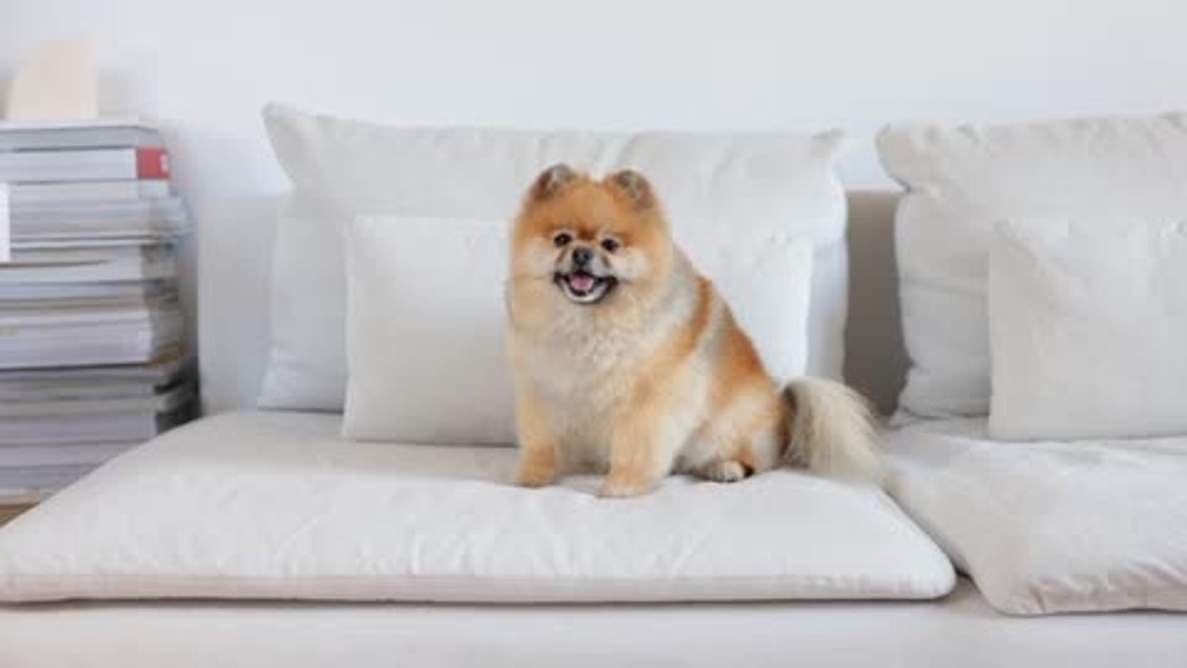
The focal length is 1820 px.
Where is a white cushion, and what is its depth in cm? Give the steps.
Location: (498, 191)
Edges: (280, 236), (839, 186)
Size in the image = sqrt((839 - 280)**2 + (236 - 186)**2) = 561 px
Actual size ~ 59.7 cm
Distance from the camera = focal length * actual size / size in the image = 1820 * 59.7 / 561 = 193.7 cm
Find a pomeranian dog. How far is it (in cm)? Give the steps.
Location: (646, 355)
Edges: (513, 241), (874, 473)
Size in the image = sqrt((874 - 513)**2 + (473 - 241)**2) = 429 px
Actual size ~ 38.9 cm
Distance from the camera = focal length * actual size / size in the image = 1820 * 38.9 / 429 = 165.0 cm
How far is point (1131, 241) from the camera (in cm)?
180.7
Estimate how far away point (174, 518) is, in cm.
151.0
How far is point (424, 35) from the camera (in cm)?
214.2
